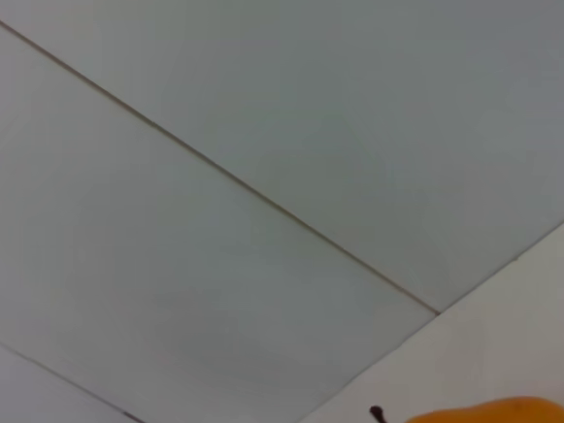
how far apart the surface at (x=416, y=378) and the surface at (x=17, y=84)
roughly 15.3 in
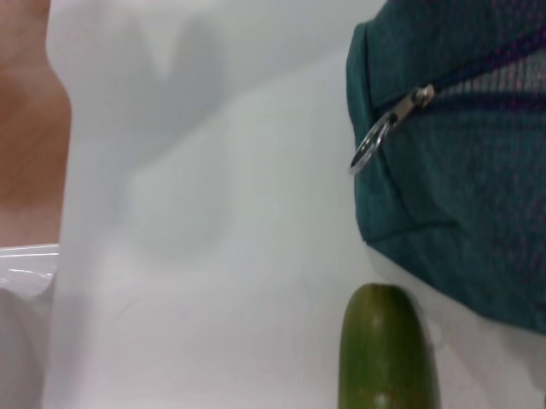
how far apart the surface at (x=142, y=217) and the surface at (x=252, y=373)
roughly 4.6 in
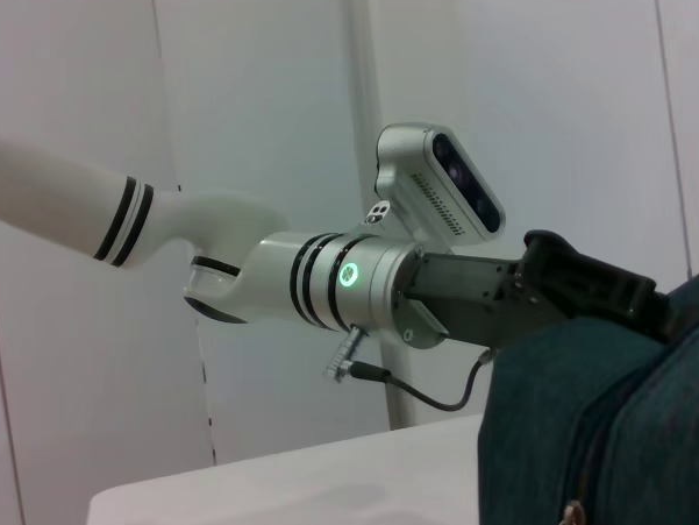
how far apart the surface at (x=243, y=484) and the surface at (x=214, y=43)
roughly 40.2 in
